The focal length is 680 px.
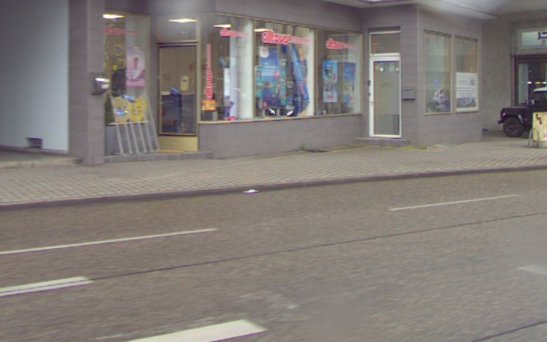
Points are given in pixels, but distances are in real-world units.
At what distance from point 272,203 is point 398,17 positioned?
481 inches

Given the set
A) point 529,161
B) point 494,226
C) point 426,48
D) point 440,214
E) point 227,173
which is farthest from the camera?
point 426,48

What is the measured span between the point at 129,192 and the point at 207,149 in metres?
4.48

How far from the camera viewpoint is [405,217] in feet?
27.9

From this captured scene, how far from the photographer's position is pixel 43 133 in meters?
13.8

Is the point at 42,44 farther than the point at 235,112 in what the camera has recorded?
No

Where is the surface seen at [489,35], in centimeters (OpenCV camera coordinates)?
(938, -584, 3186)

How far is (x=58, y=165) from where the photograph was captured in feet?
39.6

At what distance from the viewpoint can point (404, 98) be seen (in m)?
20.6

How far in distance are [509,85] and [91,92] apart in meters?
23.0

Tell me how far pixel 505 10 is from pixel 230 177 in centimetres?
2290

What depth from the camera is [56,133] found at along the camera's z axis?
13.5 m

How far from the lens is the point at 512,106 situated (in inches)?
1150

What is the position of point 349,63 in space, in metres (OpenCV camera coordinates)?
(2.27, -3.18, 21.26)

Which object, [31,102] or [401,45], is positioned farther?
[401,45]

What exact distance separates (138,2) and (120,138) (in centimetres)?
296

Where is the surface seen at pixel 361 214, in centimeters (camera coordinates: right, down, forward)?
(104, 50, 892)

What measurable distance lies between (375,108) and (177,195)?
45.0 feet

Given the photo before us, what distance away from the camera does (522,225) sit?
8.29m

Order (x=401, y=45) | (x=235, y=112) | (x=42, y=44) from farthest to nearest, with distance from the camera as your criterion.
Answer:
1. (x=401, y=45)
2. (x=235, y=112)
3. (x=42, y=44)

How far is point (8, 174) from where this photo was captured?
36.0 feet

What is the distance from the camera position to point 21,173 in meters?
11.2
